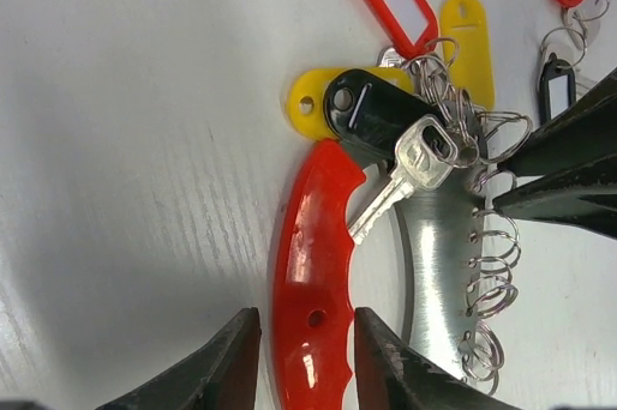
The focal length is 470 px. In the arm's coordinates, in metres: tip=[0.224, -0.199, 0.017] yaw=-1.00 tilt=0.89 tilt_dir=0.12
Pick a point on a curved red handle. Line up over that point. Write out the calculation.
Curved red handle: pixel (312, 312)
Spot straight below the gripper: (296, 314)
Gap right in the image ≈ 0.006 m
Gap up in the image ≈ 0.001 m
Image right, in the arm's axes = (cos(yaw), sin(yaw)) = (cos(-1.00), sin(-1.00)) = (0.540, -0.841)
Image up, in the arm's axes = (-sin(yaw), cos(yaw)) = (0.841, 0.540)
Move = gap right * image right + gap up * image up = 0.006 * (0.540, -0.841) + 0.001 * (0.841, 0.540) = (0.004, -0.005) m
New position = tip + move = (0.224, -0.199) + (0.004, -0.005) = (0.228, -0.204) m
Distance to move = sqrt(0.004^2 + (-0.005)^2) = 0.006 m
Lined up to begin with (within 0.02 m)? 0.006 < 0.02, so yes
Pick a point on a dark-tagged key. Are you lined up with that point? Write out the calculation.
Dark-tagged key: pixel (369, 113)
Spot straight below the gripper: (296, 314)
Gap right in the image ≈ 0.024 m
Gap up in the image ≈ 0.065 m
Image right, in the arm's axes = (cos(yaw), sin(yaw)) = (cos(-1.00), sin(-1.00)) = (0.540, -0.841)
Image up, in the arm's axes = (-sin(yaw), cos(yaw)) = (0.841, 0.540)
Move = gap right * image right + gap up * image up = 0.024 * (0.540, -0.841) + 0.065 * (0.841, 0.540) = (0.068, 0.015) m
New position = tip + move = (0.224, -0.199) + (0.068, 0.015) = (0.292, -0.184) m
Distance to move = sqrt(0.068^2 + 0.015^2) = 0.070 m
Lined up (within 0.02 m)? 0.070 >= 0.02, so no
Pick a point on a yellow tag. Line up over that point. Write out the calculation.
Yellow tag: pixel (462, 18)
Spot straight below the gripper: (296, 314)
Gap right in the image ≈ 0.071 m
Gap up in the image ≈ 0.105 m
Image right, in the arm's axes = (cos(yaw), sin(yaw)) = (cos(-1.00), sin(-1.00)) = (0.540, -0.841)
Image up, in the arm's axes = (-sin(yaw), cos(yaw)) = (0.841, 0.540)
Move = gap right * image right + gap up * image up = 0.071 * (0.540, -0.841) + 0.105 * (0.841, 0.540) = (0.127, -0.003) m
New position = tip + move = (0.224, -0.199) + (0.127, -0.003) = (0.351, -0.202) m
Distance to move = sqrt(0.127^2 + (-0.003)^2) = 0.127 m
Lined up to begin with (within 0.02 m)? 0.127 >= 0.02, so no
